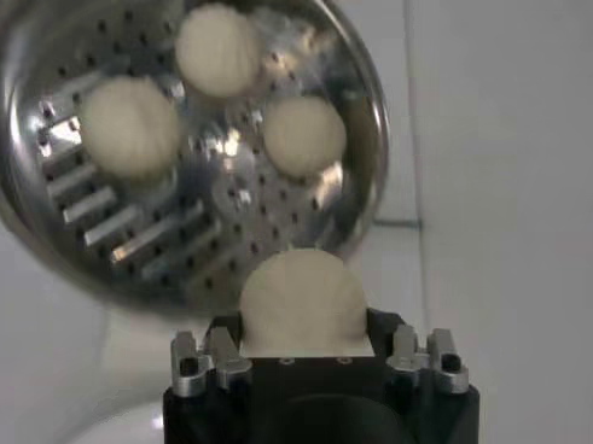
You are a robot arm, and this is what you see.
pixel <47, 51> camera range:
31 cm
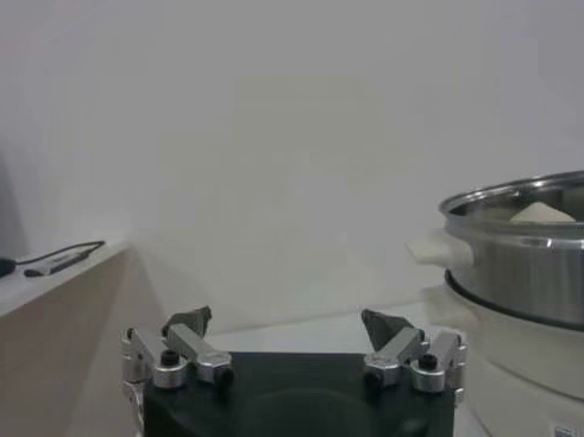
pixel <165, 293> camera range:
74 cm
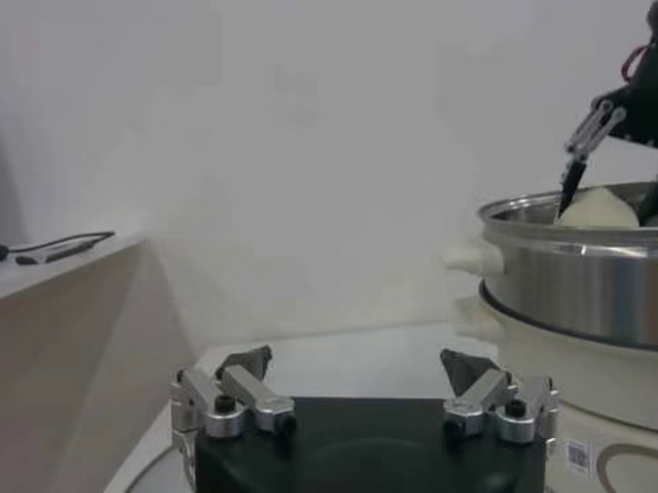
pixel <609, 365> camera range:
27 cm
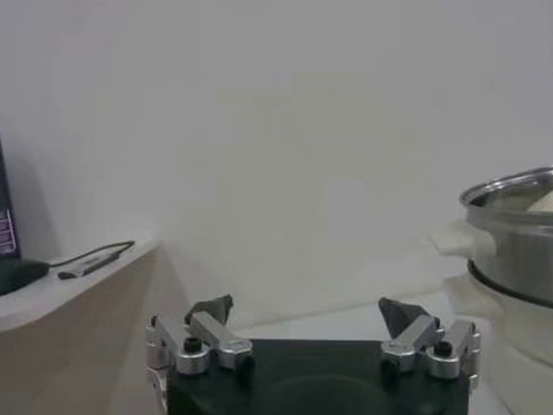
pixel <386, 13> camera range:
66 cm
